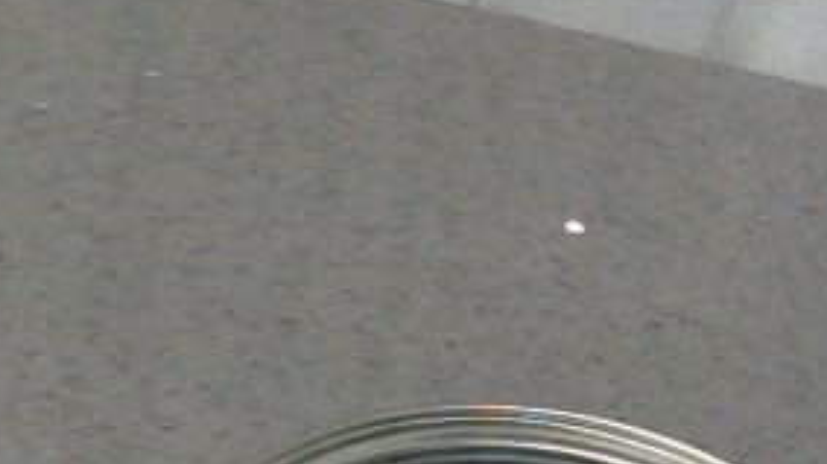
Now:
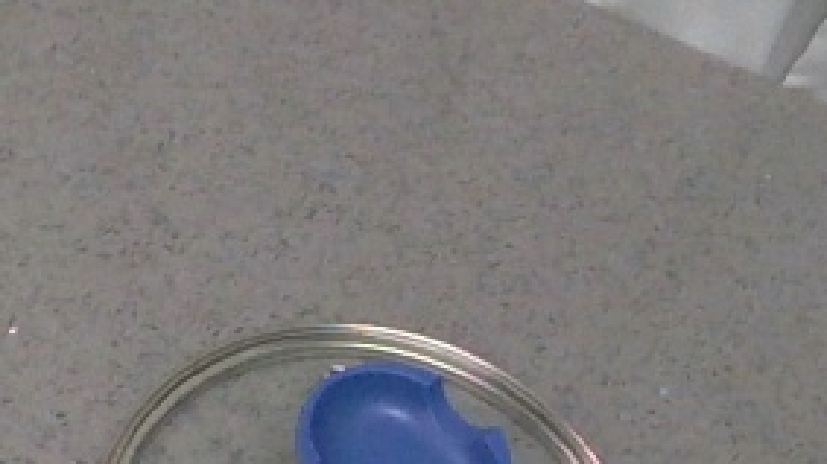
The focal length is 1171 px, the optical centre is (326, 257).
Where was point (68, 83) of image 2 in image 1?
out of view
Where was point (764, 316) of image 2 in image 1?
[135, 280]
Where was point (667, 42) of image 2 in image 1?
out of view
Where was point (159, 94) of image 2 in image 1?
out of view
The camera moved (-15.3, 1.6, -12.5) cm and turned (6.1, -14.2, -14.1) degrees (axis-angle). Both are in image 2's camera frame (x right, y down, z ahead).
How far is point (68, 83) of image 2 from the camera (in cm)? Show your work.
In image 1: out of view, so can't triangulate
Estimated depth ≈ 49.3 cm
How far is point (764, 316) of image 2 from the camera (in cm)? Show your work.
In image 1: (135, 280)
Lens distortion: small
With the camera's turn undone = (135, 280) rotated by (-6.1, 14.2, 14.1) degrees = (409, 392)
Disparity in x = 409 − 764 = -355 px
Pixels from centre = 409 − 326 = 83 px
Depth = (focal length × move right − pixels from centre × move ahead) ÷ disparity = (1171 × (-15.3) − 83 × (-12.5)) ÷ (-355) = (-17916.3 − (-1037.5)) ÷ (-355) = -16878.8 ÷ (-355) = 47.5 cm
